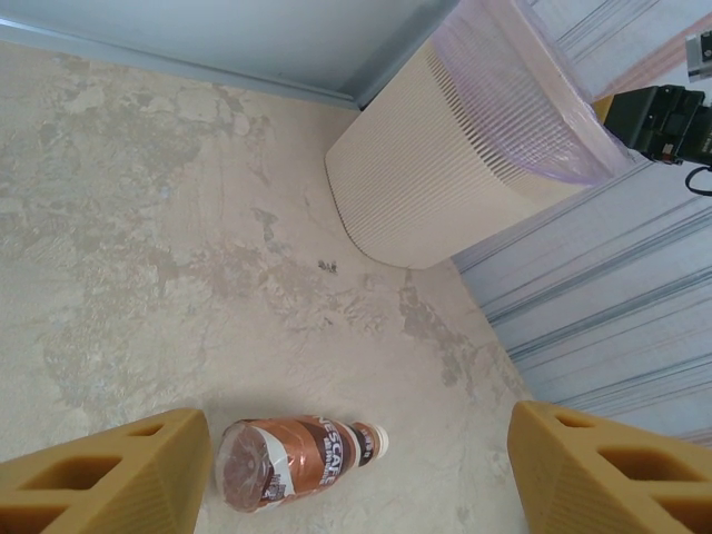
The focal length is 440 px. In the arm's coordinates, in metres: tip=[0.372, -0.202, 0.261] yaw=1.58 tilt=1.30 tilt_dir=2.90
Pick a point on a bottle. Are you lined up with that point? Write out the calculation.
Bottle: pixel (273, 462)
Spot straight below the gripper: below the image
Error right in the image ≈ 0.092 m
Error up in the image ≈ 0.056 m
Image right, in the arm's axes = (cos(yaw), sin(yaw)) = (cos(1.58), sin(1.58)) = (-0.009, 1.000)
Image up, in the arm's axes = (-sin(yaw), cos(yaw)) = (-1.000, -0.009)
Move = error right × image right + error up × image up = 0.092 × (-0.009, 1.000) + 0.056 × (-1.000, -0.009) = (-0.057, 0.091) m
Target = tip + move = (0.372, -0.202) + (-0.057, 0.091) = (0.315, -0.111) m
Length of the move = √((-0.057)² + 0.091²) = 0.107 m
Lined up (within 0.02 m)? 0.107 ≥ 0.02, so no
